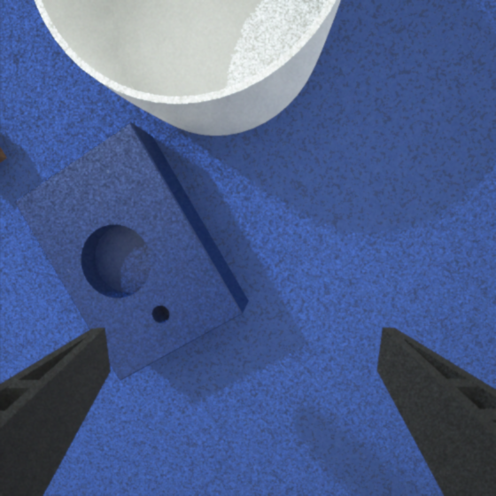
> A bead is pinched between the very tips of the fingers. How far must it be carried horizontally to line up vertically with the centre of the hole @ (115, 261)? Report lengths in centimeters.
6
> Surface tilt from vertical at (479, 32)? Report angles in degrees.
90
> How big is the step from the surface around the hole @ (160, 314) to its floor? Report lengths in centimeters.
1
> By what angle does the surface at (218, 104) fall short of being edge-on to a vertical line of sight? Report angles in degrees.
2
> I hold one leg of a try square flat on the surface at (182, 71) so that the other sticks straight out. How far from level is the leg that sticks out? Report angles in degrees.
90
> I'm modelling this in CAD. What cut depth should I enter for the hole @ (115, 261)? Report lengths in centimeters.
1
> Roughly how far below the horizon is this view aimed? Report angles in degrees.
82
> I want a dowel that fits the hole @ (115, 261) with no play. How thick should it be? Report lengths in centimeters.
3
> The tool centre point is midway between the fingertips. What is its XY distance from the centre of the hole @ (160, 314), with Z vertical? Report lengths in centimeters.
3
